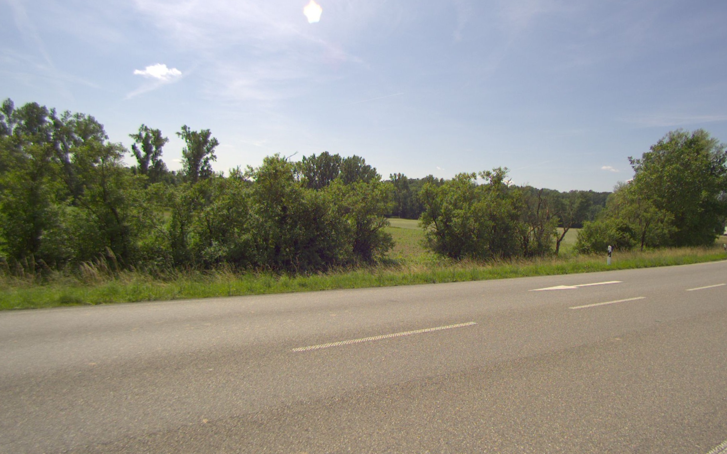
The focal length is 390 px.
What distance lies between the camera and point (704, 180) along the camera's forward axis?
145 feet

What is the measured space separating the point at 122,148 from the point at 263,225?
5.45 meters

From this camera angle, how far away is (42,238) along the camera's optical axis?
40.7 feet

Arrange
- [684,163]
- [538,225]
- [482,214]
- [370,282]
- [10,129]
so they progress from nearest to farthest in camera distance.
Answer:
[370,282] < [10,129] < [482,214] < [538,225] < [684,163]

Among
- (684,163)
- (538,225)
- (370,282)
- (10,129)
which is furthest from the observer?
(684,163)

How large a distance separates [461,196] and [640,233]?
2589cm

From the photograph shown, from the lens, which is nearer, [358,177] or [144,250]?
[144,250]

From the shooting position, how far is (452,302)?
7.97 metres

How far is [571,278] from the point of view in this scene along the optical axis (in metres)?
12.5

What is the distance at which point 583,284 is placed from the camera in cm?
1106

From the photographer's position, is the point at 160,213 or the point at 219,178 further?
the point at 219,178

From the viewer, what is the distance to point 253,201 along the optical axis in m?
18.5

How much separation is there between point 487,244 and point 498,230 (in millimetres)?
1664

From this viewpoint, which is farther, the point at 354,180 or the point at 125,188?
the point at 354,180

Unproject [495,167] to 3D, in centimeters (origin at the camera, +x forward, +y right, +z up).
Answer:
(2536, 853, 373)

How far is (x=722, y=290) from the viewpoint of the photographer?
10.4 metres

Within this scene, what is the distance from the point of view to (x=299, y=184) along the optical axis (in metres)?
17.6

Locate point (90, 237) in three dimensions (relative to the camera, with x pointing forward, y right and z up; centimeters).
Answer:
(1360, -931, -35)

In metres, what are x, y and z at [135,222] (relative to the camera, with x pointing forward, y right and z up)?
(15.37, -8.82, 0.16)

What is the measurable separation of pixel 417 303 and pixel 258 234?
10.4 metres

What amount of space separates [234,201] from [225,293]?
8.56 metres

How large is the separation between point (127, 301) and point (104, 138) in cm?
919

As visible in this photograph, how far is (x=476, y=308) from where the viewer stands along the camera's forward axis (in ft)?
23.8
